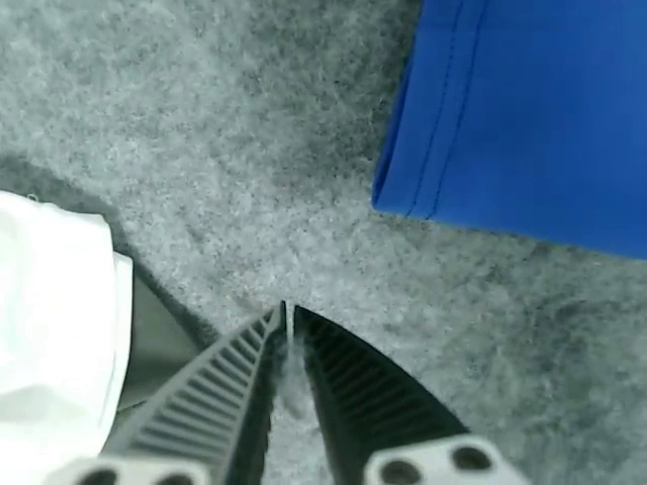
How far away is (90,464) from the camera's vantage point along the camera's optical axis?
7.3 cm

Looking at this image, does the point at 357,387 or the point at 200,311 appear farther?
the point at 200,311

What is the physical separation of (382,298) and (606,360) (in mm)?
97

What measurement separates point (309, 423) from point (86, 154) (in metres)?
0.14

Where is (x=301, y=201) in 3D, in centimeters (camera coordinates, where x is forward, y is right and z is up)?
(15.7, -0.7, 1.5)

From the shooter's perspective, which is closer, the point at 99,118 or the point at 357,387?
the point at 357,387

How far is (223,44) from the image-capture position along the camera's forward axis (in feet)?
0.45

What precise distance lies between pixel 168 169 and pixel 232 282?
46 millimetres

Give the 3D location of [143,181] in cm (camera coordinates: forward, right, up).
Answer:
(15.2, -5.9, 2.1)

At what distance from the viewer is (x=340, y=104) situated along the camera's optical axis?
0.14 metres

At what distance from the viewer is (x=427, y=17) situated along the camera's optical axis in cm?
12.9

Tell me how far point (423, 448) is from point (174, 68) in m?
0.12

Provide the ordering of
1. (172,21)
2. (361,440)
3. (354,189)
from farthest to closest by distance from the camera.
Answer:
(354,189), (172,21), (361,440)

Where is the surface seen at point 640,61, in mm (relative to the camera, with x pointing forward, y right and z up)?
(135, 94, 54)

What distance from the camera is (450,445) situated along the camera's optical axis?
76 millimetres

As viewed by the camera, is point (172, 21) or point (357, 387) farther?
point (172, 21)

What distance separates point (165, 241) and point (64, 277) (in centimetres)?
3.3

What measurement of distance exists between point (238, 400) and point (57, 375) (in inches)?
3.66

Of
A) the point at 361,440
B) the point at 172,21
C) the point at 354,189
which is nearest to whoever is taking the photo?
the point at 361,440

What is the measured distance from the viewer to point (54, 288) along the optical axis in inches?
5.85

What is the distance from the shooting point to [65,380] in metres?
0.15

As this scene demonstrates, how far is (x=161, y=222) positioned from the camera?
158 mm

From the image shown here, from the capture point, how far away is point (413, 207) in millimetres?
141
